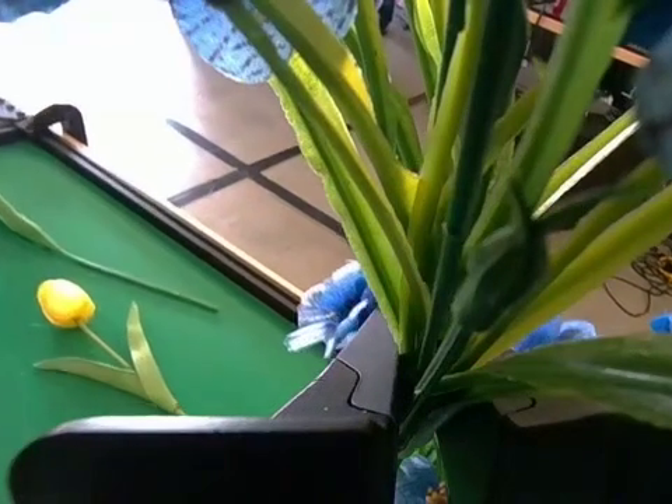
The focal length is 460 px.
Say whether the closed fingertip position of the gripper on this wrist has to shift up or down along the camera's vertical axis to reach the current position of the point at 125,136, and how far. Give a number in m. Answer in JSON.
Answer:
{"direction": "up", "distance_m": 0.539}

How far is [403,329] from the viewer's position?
9.1 centimetres

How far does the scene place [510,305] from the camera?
7.8 cm

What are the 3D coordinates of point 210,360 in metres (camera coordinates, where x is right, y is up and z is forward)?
(-0.112, -0.098, 0.426)

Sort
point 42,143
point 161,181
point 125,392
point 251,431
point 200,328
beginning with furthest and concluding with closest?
point 161,181 > point 42,143 > point 200,328 > point 125,392 > point 251,431

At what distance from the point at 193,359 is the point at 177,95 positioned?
2.404 meters

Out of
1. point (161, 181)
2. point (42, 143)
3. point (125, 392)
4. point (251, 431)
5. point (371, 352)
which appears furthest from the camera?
point (161, 181)

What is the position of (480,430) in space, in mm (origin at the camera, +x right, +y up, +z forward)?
(22, -27, 66)

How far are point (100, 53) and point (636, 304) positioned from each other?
10.258 ft

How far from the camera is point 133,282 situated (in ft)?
1.556

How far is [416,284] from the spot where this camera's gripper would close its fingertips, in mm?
22

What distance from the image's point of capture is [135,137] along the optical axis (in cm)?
214.6

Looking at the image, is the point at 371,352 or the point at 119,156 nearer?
the point at 371,352

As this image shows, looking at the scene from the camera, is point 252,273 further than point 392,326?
Yes

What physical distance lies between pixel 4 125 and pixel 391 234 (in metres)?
0.665

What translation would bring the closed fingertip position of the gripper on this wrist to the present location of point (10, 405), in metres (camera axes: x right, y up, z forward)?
(-0.264, -0.098, 0.258)

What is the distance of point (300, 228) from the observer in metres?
1.894

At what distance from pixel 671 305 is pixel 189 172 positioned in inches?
90.37

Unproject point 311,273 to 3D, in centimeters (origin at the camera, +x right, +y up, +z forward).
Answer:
(-8.7, -8.0, 172.3)

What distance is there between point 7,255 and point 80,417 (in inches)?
7.87

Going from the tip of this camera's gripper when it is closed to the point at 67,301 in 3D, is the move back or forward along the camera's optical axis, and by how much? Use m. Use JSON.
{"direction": "forward", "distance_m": 0.298}

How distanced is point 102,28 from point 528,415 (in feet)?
11.711

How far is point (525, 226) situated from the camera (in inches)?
2.97

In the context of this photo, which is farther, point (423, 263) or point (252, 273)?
point (252, 273)

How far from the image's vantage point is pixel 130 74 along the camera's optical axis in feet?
8.499

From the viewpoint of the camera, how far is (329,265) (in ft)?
5.818

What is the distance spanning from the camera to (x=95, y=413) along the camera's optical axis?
1.221 ft
